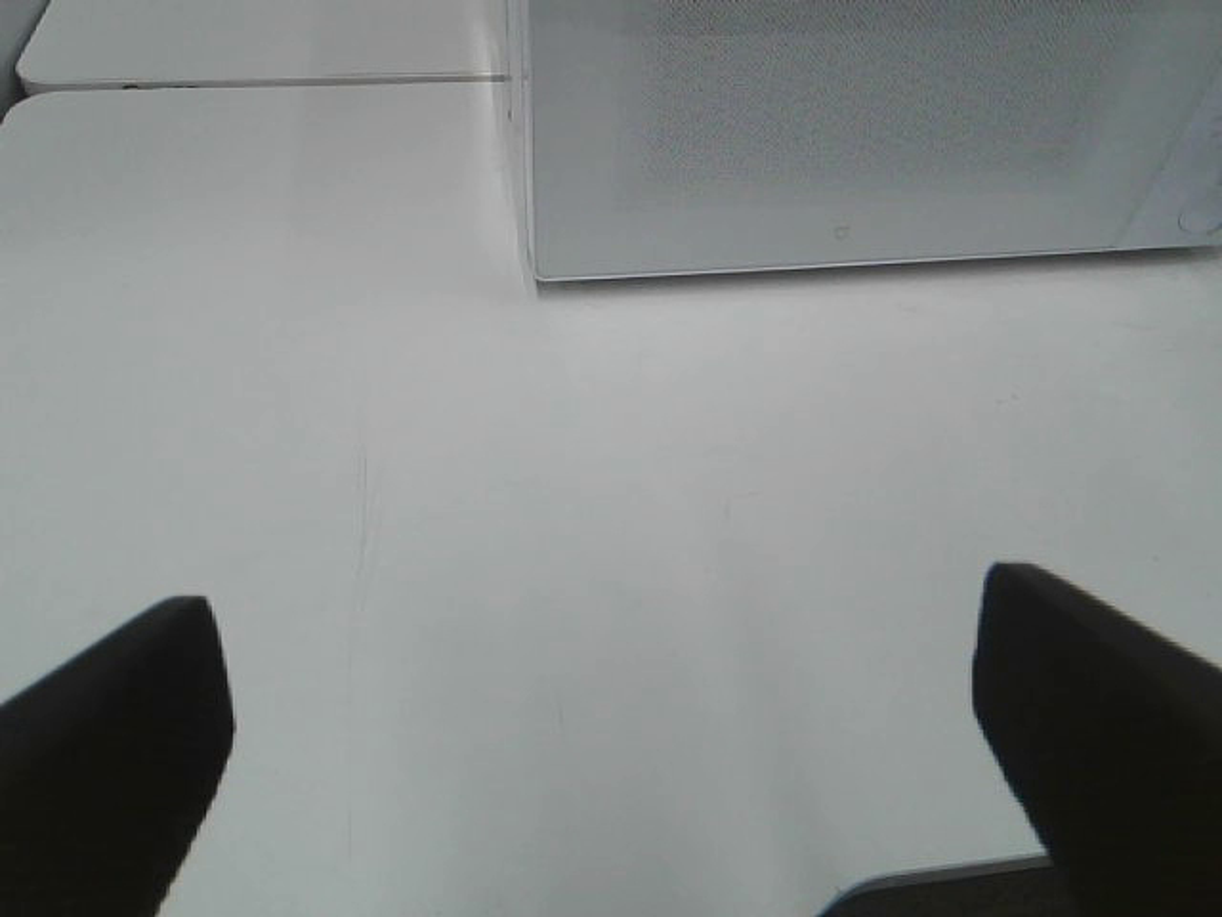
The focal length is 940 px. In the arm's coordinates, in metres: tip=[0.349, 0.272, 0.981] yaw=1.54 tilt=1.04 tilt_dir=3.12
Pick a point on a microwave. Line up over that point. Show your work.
Microwave: at (697, 134)
Spot straight below the gripper: below the image
Offset right in the image ≈ 0.048 m
Offset up in the image ≈ 0.355 m
Image right, in the arm's axes = (cos(yaw), sin(yaw)) = (cos(1.54), sin(1.54)) = (0.031, 1.000)
Image up, in the arm's axes = (-sin(yaw), cos(yaw)) = (-1.000, 0.031)
Move = offset right * image right + offset up * image up = 0.048 * (0.031, 1.000) + 0.355 * (-1.000, 0.031) = (-0.354, 0.059) m
New position = tip + move = (0.349, 0.272) + (-0.354, 0.059) = (-0.005, 0.331) m
Length of the move = sqrt((-0.354)^2 + 0.059^2) = 0.359 m
Lined up before the move (within 0.02 m)? 0.359 >= 0.02, so no
